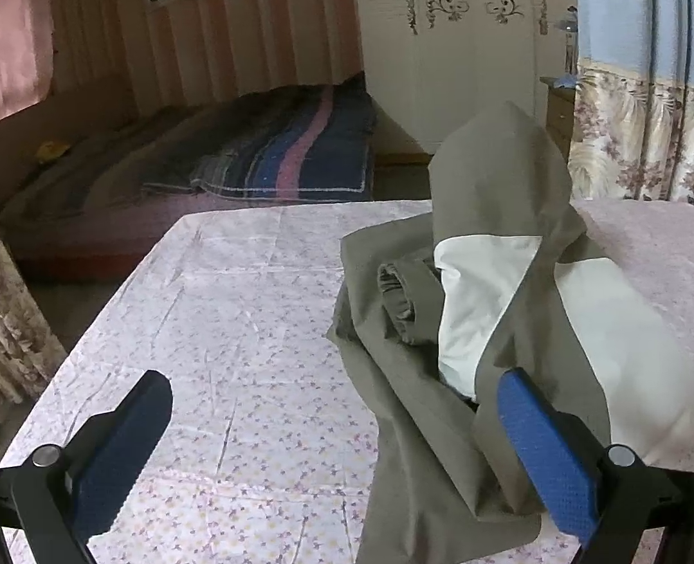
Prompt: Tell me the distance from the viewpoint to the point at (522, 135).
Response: I'd estimate 11 in.

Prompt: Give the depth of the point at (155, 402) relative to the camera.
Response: The depth is 4 in.

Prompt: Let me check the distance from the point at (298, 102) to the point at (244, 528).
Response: Around 101 in, point to point.

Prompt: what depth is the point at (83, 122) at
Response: That's 96 in.

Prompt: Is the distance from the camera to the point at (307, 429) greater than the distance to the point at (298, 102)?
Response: No

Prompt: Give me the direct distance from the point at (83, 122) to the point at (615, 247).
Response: Just about 133 in.

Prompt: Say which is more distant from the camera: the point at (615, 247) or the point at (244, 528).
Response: The point at (615, 247) is more distant.

